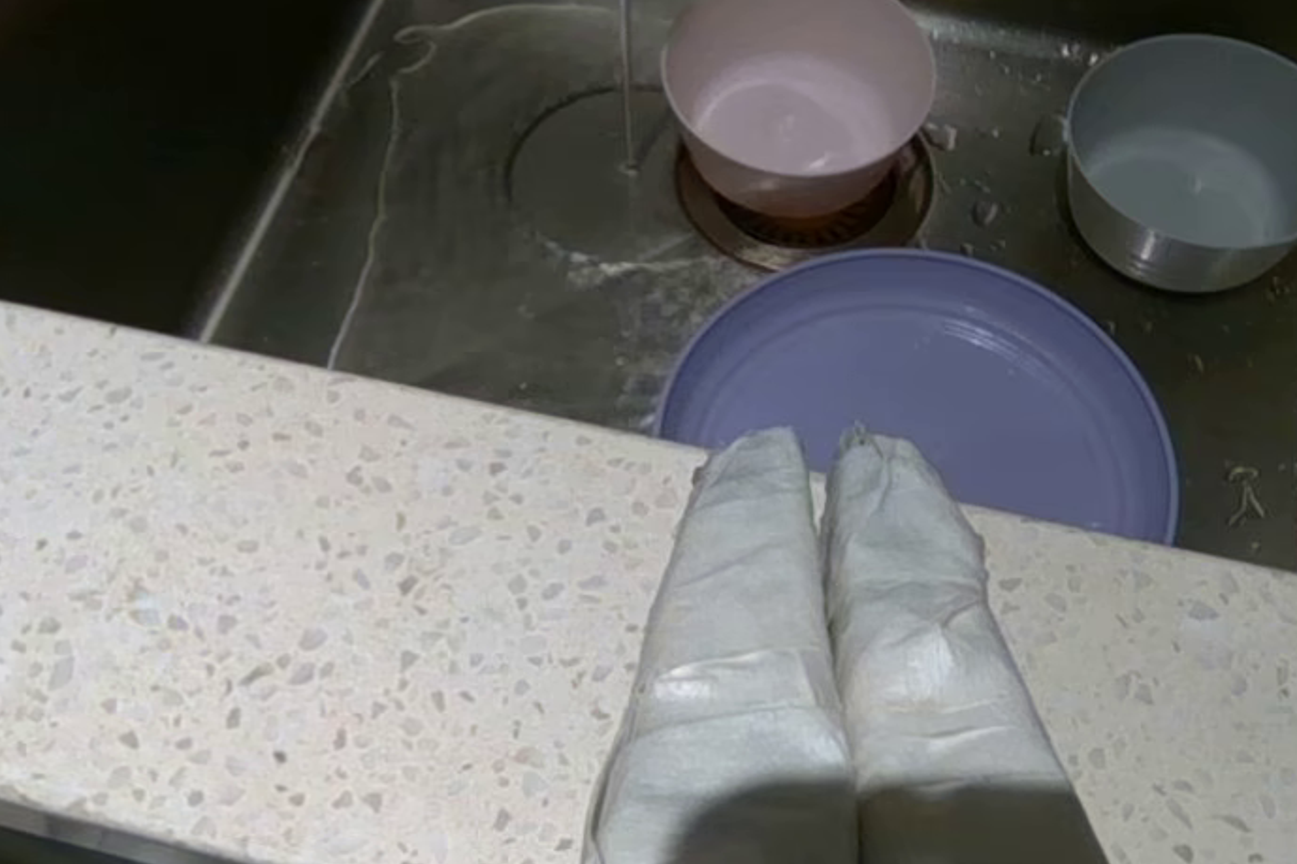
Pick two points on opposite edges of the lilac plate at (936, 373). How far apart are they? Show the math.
Actual span ≈ 18.7 cm
Edges: (709, 325), (1163, 422)
Span in pixels = sqrt((1163 - 709)^2 + (422 - 325)^2) = 464 px
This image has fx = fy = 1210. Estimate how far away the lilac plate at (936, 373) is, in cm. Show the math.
Distance from the camera = focal length * actual span / span in pixels = 1210 * 18.7 / 464 = 48.8 cm
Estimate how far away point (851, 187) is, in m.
0.544
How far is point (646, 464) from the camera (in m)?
0.238
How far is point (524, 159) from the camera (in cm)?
59.3
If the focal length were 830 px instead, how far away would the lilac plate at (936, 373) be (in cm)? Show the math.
Distance from the camera = focal length * actual span / span in pixels = 830 * 18.7 / 464 = 33.5 cm
